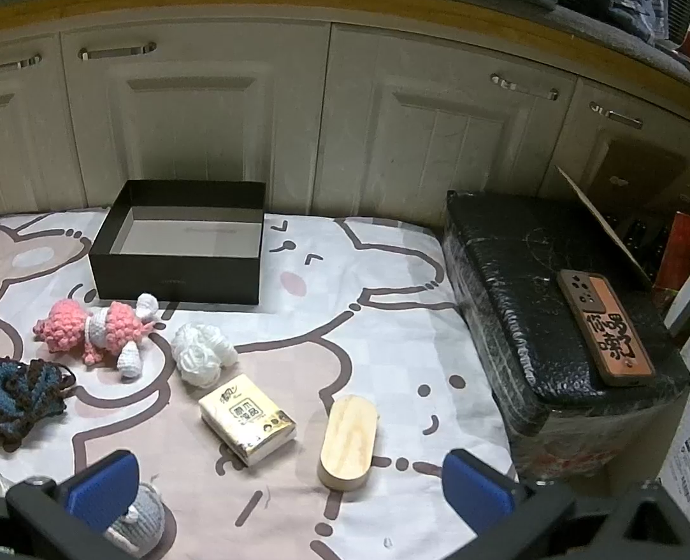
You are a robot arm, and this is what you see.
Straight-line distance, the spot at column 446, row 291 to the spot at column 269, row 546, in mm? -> 367
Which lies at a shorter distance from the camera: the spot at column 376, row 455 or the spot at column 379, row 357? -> spot at column 376, row 455
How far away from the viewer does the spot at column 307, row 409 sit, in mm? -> 431
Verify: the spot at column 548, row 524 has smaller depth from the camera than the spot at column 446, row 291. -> Yes
